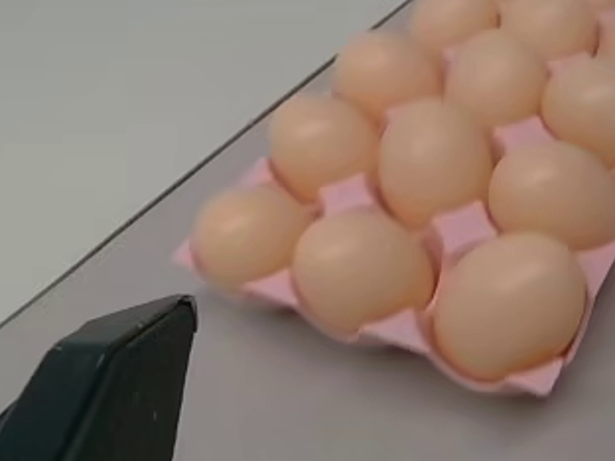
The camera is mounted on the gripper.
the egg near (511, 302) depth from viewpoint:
21.2 centimetres.
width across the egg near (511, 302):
4.5 centimetres.
